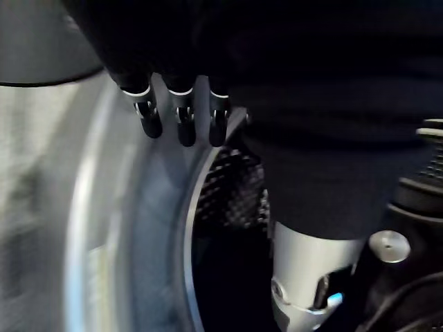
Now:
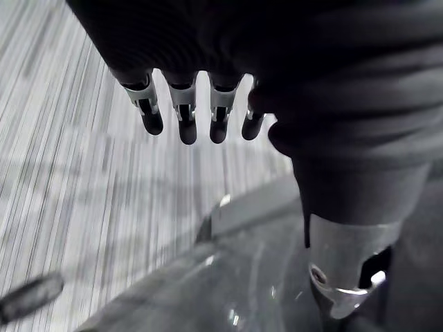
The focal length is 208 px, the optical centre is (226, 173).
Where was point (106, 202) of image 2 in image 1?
out of view
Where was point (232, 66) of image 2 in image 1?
on the gripper
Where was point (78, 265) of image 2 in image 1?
out of view
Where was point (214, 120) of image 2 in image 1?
on the gripper
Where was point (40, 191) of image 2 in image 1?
out of view
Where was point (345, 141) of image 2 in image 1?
on the gripper
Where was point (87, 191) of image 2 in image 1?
out of view
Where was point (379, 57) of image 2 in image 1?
on the gripper
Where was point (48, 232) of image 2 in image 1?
out of view
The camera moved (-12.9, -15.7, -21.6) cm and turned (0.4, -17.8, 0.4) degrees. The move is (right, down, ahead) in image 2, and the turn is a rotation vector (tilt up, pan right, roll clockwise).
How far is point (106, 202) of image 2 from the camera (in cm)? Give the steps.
Match in image 1: out of view, so can't triangulate
Estimated depth ≈ 57.6 cm
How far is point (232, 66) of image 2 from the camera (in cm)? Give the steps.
Match in image 1: it moves with the camera, so can't triangulate
Estimated depth ≈ 6.8 cm
